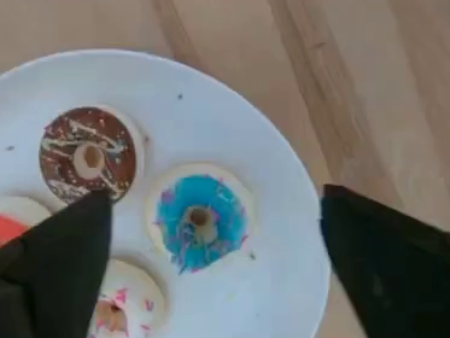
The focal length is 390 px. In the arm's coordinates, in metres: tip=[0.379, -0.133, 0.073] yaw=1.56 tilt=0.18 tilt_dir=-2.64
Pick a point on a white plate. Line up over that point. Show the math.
White plate: at (272, 168)
Spot straight below the gripper: (213, 142)
Error right in the picture ≈ 0.026 m
Error up in the picture ≈ -0.011 m
Picture right, in the arm's axes = (cos(yaw), sin(yaw)) = (cos(1.56), sin(1.56)) = (0.011, 1.000)
Picture up, in the arm's axes = (-sin(yaw), cos(yaw)) = (-1.000, 0.011)
Move = error right · picture right + error up · picture up = 0.026 · (0.011, 1.000) + (-0.011) · (-1.000, 0.011) = (0.011, 0.026) m
New position = tip + move = (0.379, -0.133) + (0.011, 0.026) = (0.390, -0.107) m
Distance to move = √(0.011² + 0.026²) = 0.028 m
Lined up to begin with (within 0.02 m)? 0.028 ≥ 0.02, so no
